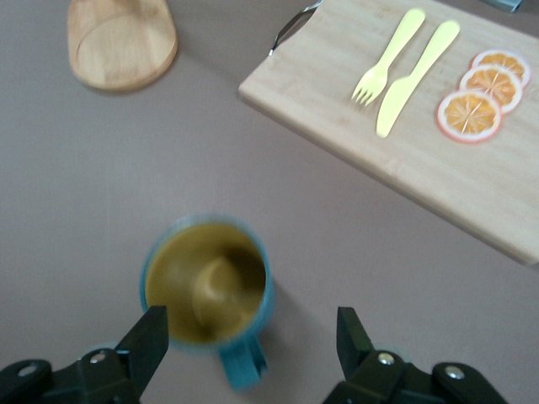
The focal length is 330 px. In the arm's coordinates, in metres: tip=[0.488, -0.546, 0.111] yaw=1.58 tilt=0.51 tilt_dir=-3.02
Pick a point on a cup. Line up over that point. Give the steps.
Cup: pixel (206, 268)
Going straight down, the gripper lands at: (270, 337)
Offset right in the image ~ -0.046 m
Offset up in the image ~ 0.048 m
Image right, in the arm's axes = (cos(yaw), sin(yaw)) = (cos(1.58), sin(1.58)) = (-0.009, 1.000)
Image up, in the arm's axes = (-sin(yaw), cos(yaw)) = (-1.000, -0.009)
Move = offset right * image right + offset up * image up = -0.046 * (-0.009, 1.000) + 0.048 * (-1.000, -0.009) = (-0.048, -0.046) m
Target = tip + move = (0.488, -0.546) + (-0.048, -0.046) = (0.440, -0.592) m
Distance to move = sqrt((-0.048)**2 + (-0.046)**2) = 0.066 m
Lined up before moving (within 0.02 m)? 0.066 >= 0.02, so no
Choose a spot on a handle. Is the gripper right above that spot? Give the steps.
Handle: pixel (244, 361)
Going straight down, the gripper lands at: (270, 337)
Offset right in the image ~ -0.014 m
Offset up in the image ~ -0.018 m
Image right, in the arm's axes = (cos(yaw), sin(yaw)) = (cos(1.58), sin(1.58)) = (-0.009, 1.000)
Image up, in the arm's axes = (-sin(yaw), cos(yaw)) = (-1.000, -0.009)
Move = offset right * image right + offset up * image up = -0.014 * (-0.009, 1.000) + (-0.018) * (-1.000, -0.009) = (0.018, -0.014) m
Target = tip + move = (0.488, -0.546) + (0.018, -0.014) = (0.506, -0.560) m
Distance to move = sqrt(0.018**2 + (-0.014)**2) = 0.023 m
Lined up (within 0.02 m)? 0.023 >= 0.02, so no
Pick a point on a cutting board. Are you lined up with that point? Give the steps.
Cutting board: pixel (482, 185)
Going straight down, the gripper lands at: (270, 337)
Offset right in the image ~ 0.197 m
Offset up in the image ~ 0.122 m
Image right, in the arm's axes = (cos(yaw), sin(yaw)) = (cos(1.58), sin(1.58)) = (-0.009, 1.000)
Image up, in the arm's axes = (-sin(yaw), cos(yaw)) = (-1.000, -0.009)
Move = offset right * image right + offset up * image up = 0.197 * (-0.009, 1.000) + 0.122 * (-1.000, -0.009) = (-0.124, 0.196) m
Target = tip + move = (0.488, -0.546) + (-0.124, 0.196) = (0.364, -0.350) m
Distance to move = sqrt((-0.124)**2 + 0.196**2) = 0.232 m
Lined up (within 0.02 m)? 0.232 >= 0.02, so no
